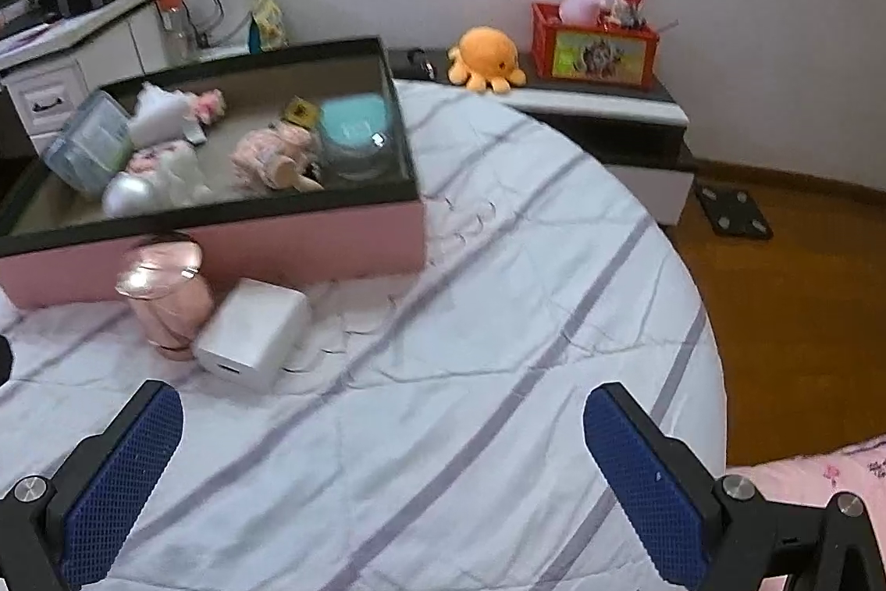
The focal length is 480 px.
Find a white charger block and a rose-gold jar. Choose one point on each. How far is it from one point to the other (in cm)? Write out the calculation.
White charger block: pixel (250, 332), depth ≈ 21.9 cm
Rose-gold jar: pixel (165, 293), depth ≈ 20.6 cm
Difference in the image plane ≈ 4.2 cm
Depth difference = 21.9 − 20.6 = 1.3 cm
Total distance = √(difference in the image plane² + depth difference²) = √(4.2² + 1.3²) = 4.4 cm
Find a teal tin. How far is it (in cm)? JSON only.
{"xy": [362, 133], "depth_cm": 30.7}
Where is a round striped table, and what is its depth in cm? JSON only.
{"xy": [467, 457], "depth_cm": 18.4}
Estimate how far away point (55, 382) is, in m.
0.22
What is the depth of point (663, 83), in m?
1.30
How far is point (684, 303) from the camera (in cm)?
23.1
